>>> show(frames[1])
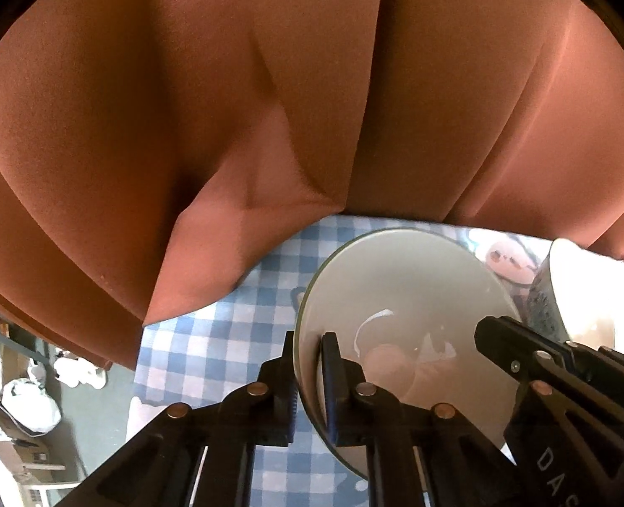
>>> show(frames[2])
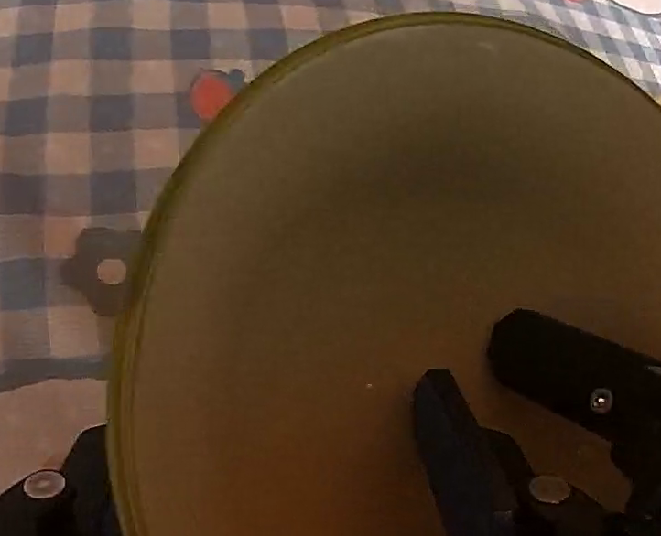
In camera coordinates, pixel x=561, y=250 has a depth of 121 mm.
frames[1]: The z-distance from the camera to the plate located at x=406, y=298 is 145 mm.
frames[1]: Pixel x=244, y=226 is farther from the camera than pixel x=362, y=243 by 37 mm.
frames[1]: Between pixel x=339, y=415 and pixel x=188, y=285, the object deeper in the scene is pixel x=188, y=285.
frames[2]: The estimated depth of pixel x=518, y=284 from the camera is 124 mm.
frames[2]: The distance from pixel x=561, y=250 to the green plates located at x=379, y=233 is 44 mm.
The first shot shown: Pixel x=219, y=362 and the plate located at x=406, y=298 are 132 mm apart.
